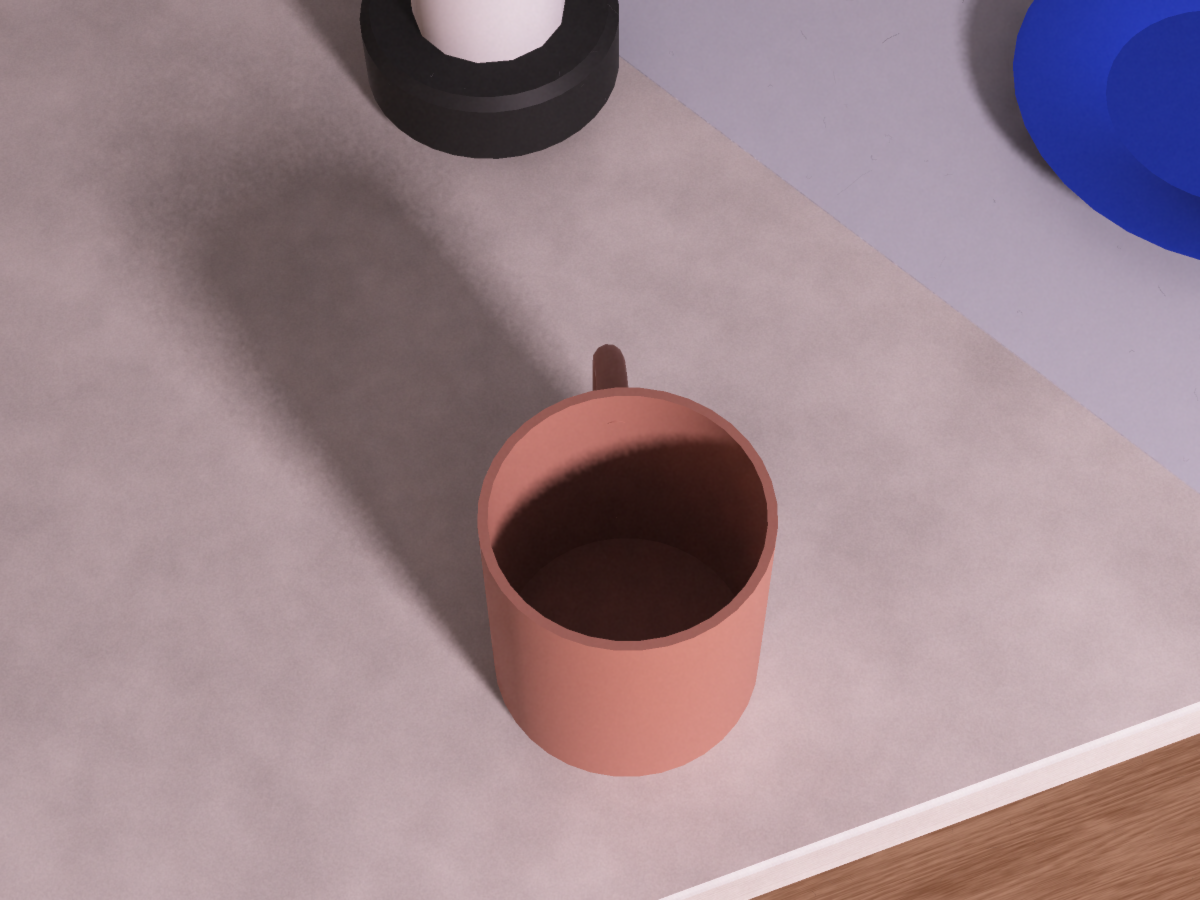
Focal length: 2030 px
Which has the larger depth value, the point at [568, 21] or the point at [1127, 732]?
point at [568, 21]
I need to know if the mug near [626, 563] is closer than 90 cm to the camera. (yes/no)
Yes.
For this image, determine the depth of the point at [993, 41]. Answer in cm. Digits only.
80.8
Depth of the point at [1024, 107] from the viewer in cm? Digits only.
77.1
